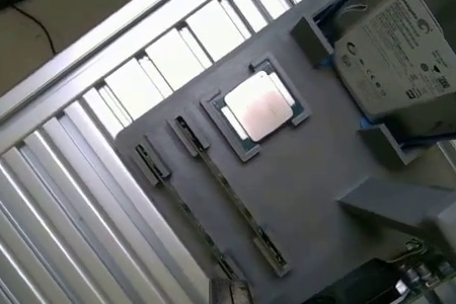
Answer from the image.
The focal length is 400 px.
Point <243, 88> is 0.9 inches above the tabletop.
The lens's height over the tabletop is 12.6 inches.
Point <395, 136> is 1.3 inches above the tabletop.
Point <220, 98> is 0.8 inches above the tabletop.
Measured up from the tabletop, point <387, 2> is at 4.3 inches.
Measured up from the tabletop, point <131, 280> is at 0.0 inches.
